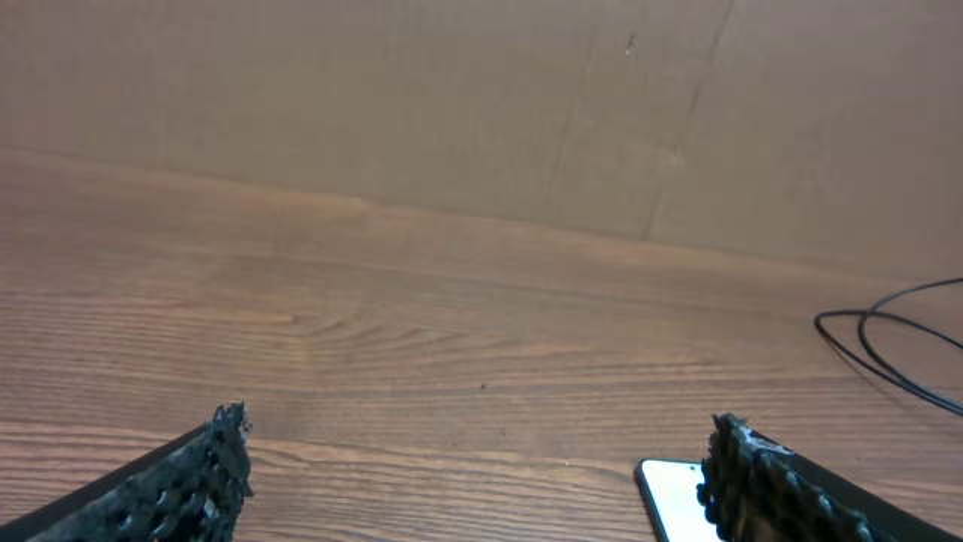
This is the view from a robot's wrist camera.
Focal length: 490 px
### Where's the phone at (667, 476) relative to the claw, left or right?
right

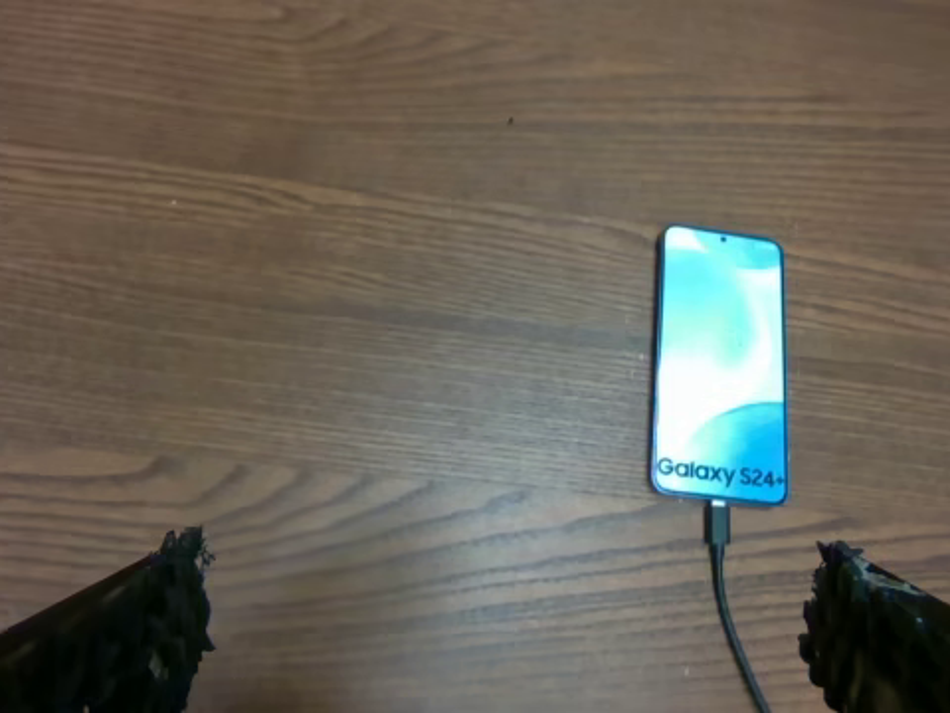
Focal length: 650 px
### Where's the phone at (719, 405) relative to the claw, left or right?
right

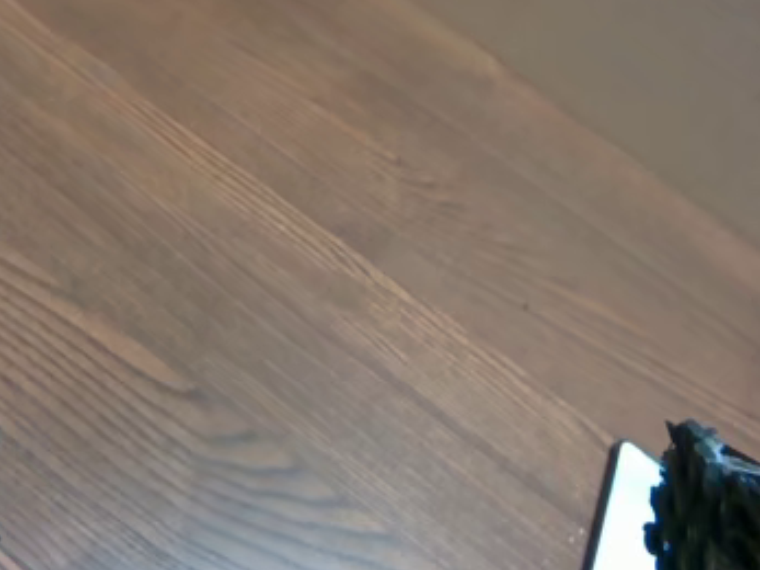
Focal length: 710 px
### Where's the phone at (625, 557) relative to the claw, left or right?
right

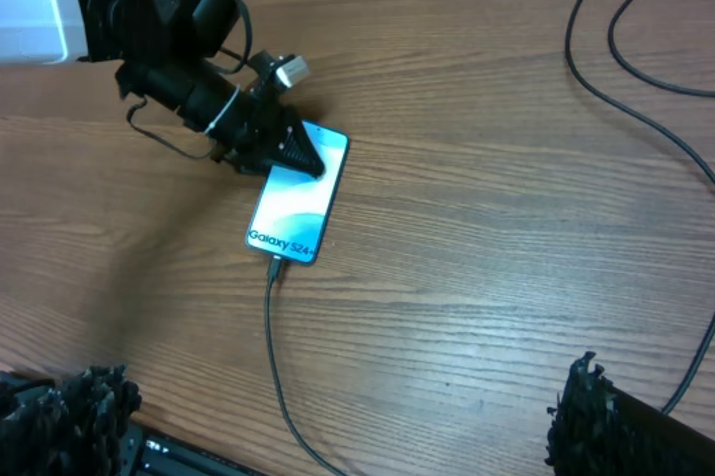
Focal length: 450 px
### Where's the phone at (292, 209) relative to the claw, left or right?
left

